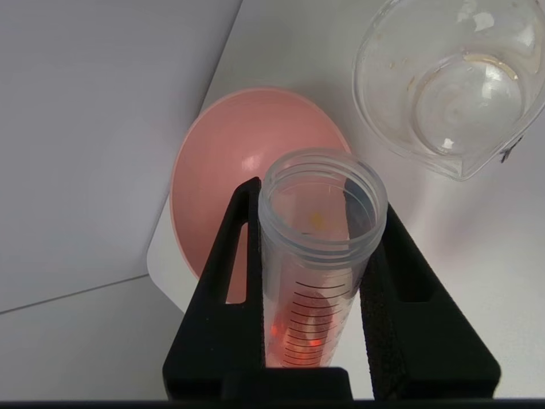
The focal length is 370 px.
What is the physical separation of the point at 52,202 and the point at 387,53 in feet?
0.879

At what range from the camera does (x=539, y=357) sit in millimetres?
232

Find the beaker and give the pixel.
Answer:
(457,84)

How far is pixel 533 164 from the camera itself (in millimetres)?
227

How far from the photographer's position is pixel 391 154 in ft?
0.900

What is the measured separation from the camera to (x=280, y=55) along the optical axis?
314mm

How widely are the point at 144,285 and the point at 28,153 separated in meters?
0.232

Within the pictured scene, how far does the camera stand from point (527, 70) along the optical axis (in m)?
0.224

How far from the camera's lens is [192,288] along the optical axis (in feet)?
1.262

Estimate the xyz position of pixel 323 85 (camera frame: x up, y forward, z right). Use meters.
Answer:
(0.095, 0.296, 0.041)

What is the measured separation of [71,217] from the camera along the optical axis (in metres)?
0.315

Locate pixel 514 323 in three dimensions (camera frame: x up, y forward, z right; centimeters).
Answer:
(-7.8, 23.8, 15.8)

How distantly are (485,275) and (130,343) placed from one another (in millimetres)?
430

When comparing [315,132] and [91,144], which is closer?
[315,132]

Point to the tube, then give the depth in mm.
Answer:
[313,273], 95 mm

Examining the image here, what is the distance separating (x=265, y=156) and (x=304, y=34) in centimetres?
10.6

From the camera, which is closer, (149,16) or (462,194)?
(462,194)

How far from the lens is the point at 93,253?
35.6 centimetres

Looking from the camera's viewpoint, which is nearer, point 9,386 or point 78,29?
point 78,29
